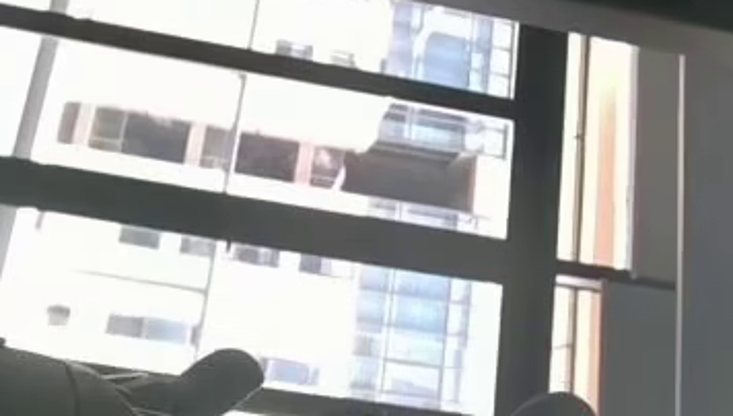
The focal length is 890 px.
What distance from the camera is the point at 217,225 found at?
2.744 meters

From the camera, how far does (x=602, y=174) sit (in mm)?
2875

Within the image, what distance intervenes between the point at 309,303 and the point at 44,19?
4.119 feet

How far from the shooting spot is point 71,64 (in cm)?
280.1

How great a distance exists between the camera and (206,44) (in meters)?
2.880

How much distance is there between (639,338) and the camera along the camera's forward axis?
2.595 metres

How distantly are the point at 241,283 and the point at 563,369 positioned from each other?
100.7cm

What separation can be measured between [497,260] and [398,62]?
2.394 feet

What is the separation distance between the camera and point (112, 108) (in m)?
2.786

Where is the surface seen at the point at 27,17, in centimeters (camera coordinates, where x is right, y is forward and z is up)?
(-109.4, 283.6, 61.5)

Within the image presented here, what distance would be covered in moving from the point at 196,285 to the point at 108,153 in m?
0.499

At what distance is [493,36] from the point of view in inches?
118.12

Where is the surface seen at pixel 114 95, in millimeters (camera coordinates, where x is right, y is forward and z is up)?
(-800, 2798, 356)

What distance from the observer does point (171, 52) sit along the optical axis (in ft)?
9.388

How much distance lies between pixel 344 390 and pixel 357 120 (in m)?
0.856

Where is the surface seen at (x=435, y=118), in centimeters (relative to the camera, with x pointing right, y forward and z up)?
(22.3, 289.6, 29.3)

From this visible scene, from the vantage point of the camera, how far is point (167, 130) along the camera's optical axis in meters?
2.795

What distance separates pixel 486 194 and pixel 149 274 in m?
1.082
